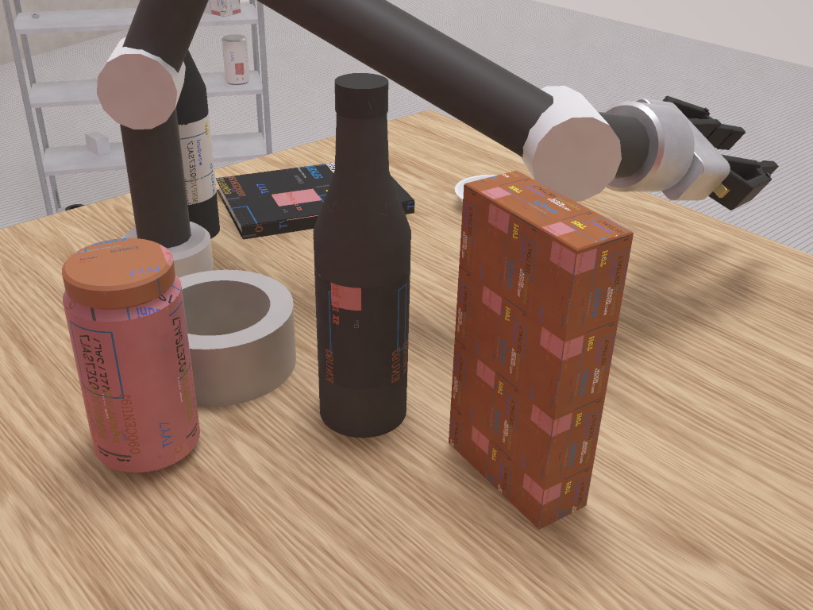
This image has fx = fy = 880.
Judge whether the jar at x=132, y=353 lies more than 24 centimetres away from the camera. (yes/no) Yes
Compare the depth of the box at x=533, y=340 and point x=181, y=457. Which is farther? point x=181, y=457
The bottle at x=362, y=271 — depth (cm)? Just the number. 51.8
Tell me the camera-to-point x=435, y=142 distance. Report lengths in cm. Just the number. 105.1
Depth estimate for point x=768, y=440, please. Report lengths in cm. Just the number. 59.0
